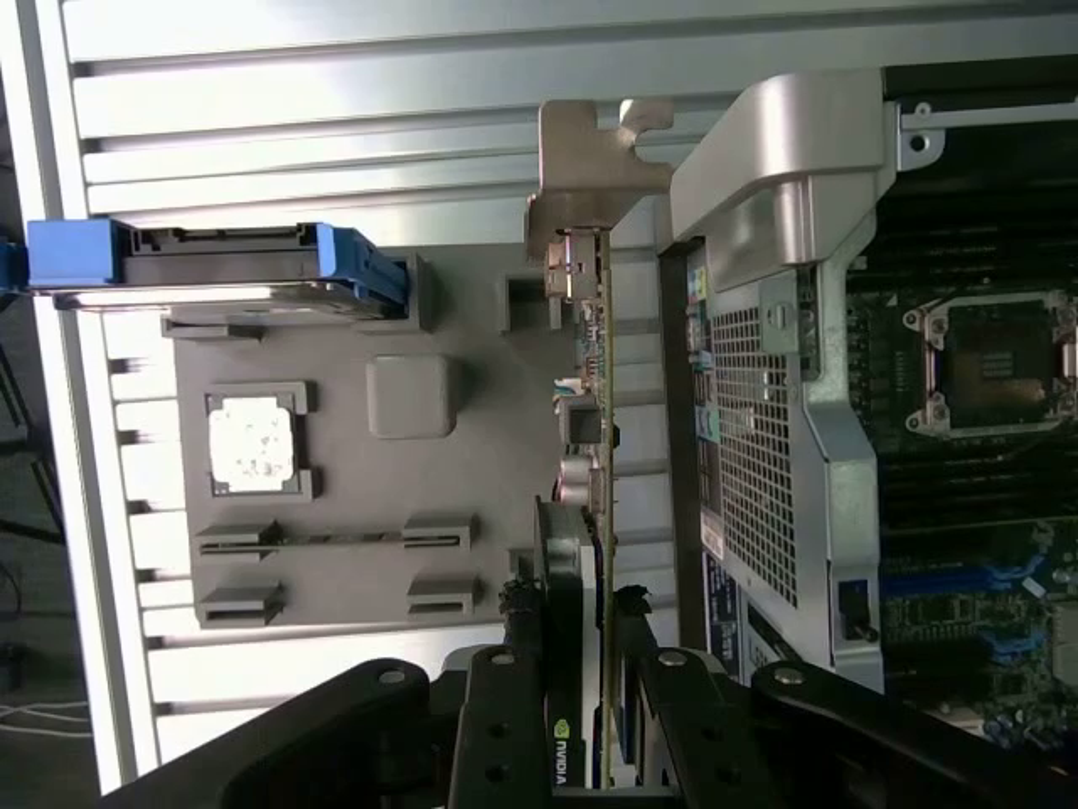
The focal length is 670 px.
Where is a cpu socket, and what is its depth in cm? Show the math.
Position in the image: (1001, 363)
Edges: (989, 296), (994, 434)
Size in pixels = sqrt((994 - 989)^2 + (434 - 296)^2) = 138 px
Physical size: about 7.5 cm
Depth = focal length * physical size / size in pixels = 670 * 7.5 / 138 = 36.4 cm
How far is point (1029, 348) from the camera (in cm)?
35.4
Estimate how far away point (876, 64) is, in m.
0.360
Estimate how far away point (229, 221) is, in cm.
36.6
